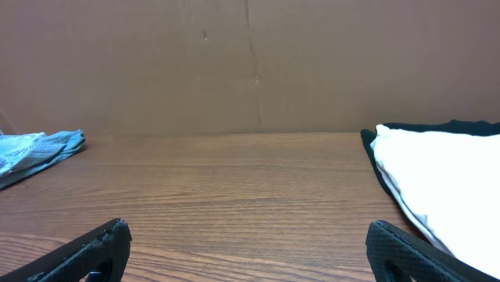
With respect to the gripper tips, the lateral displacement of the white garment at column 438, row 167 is 286 mm to the right.
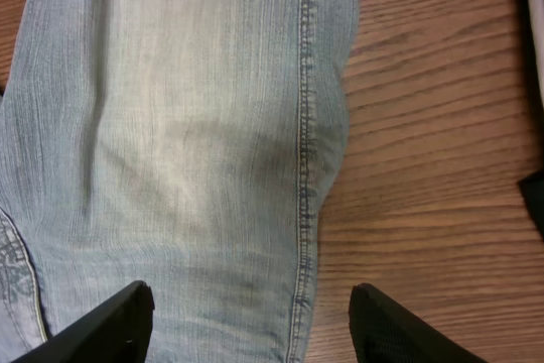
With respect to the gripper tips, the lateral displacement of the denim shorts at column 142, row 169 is 83 mm to the left.
